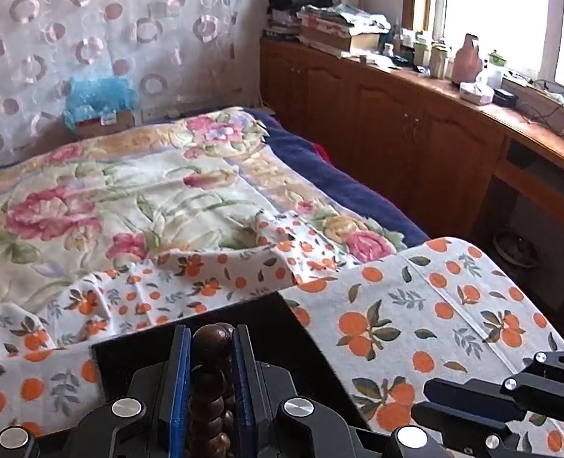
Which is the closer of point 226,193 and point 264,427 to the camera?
point 264,427

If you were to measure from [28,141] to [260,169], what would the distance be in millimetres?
1334

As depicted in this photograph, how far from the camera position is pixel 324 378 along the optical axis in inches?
8.03

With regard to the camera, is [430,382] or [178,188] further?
[178,188]

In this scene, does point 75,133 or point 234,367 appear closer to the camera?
point 234,367

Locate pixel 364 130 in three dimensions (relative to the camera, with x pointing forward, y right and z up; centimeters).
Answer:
(160.2, 38.5, 44.2)

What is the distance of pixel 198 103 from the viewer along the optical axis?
6.493 ft

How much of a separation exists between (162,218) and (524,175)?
3.745 ft

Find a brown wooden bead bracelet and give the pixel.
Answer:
(211,389)

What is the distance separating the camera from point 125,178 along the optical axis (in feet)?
3.296

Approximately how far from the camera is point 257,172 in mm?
1088

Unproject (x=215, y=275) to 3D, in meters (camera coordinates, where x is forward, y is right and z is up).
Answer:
(0.673, -0.123, -0.086)

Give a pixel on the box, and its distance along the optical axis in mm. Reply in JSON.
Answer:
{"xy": [273, 317], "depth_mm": 242}

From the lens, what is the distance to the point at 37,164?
102.1 cm

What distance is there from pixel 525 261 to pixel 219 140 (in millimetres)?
1342

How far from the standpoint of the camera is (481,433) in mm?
137

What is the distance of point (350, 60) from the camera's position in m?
1.522

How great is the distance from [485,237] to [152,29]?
6.105 feet

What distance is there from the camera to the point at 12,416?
0.183 m
